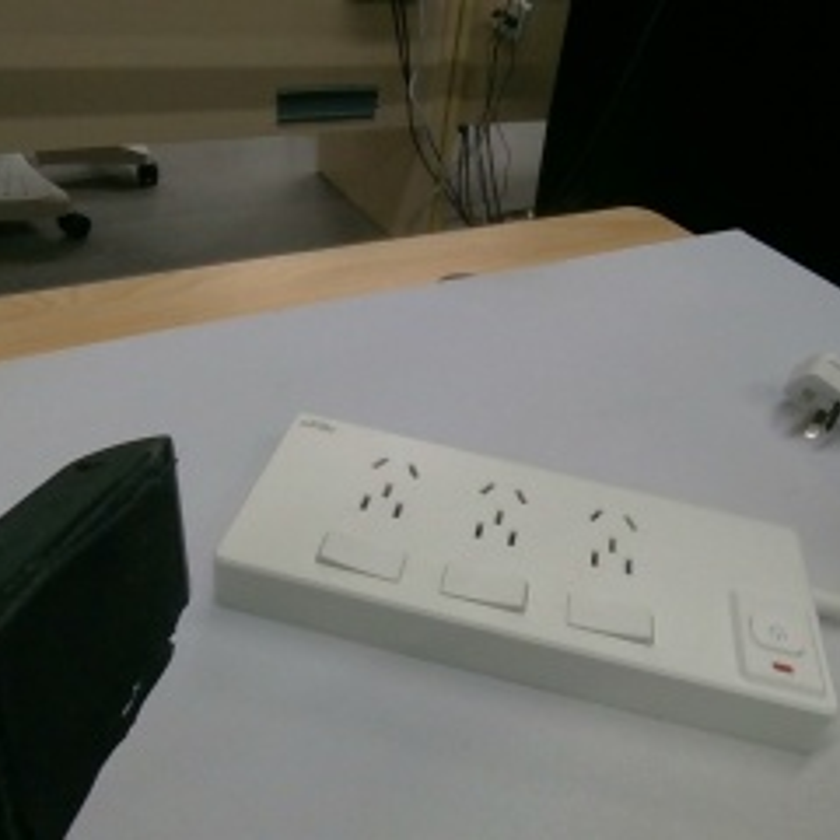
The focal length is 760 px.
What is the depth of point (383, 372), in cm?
39.5
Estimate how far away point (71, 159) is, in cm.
190.4
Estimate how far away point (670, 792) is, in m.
0.241
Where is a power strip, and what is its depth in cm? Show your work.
Pixel: (593, 589)
Edges: (243, 508), (822, 646)
Span in pixels = √((822 - 243)² + (646 - 508)²) = 595 px
Real span ≈ 21.0 cm
Distance from the camera = focal length × real span / span in pixels = 760 × 21.0 / 595 = 26.8 cm
